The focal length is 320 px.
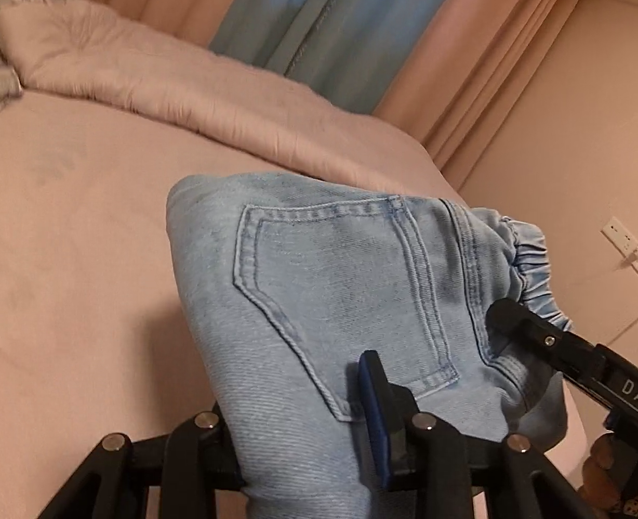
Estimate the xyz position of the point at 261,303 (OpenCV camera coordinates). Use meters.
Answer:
(-0.020, 0.016, 0.111)

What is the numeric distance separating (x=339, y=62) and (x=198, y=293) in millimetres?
1374

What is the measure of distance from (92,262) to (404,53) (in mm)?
1457

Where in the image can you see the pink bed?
[35, 262]

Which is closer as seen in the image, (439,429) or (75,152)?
(439,429)

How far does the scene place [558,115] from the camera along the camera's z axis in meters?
1.046

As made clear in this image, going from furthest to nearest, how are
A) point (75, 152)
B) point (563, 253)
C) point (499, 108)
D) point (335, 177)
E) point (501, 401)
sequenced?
point (499, 108) → point (563, 253) → point (335, 177) → point (75, 152) → point (501, 401)

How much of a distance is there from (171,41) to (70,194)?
2.965 ft

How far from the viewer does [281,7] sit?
0.975 m

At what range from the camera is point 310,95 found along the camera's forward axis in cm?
111.1

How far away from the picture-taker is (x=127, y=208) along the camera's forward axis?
0.331 metres

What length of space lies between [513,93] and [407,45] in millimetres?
588

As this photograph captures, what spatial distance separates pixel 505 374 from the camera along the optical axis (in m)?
0.143

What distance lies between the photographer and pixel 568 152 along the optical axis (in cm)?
100.8

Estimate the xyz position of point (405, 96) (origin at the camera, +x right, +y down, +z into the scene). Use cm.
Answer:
(39.6, -76.0, 130.7)

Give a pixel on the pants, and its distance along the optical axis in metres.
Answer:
[320, 294], 0.131 metres

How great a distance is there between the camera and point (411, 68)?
123.0 cm

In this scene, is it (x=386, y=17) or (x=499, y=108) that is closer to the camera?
(x=386, y=17)

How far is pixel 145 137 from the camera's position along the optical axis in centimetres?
47.1
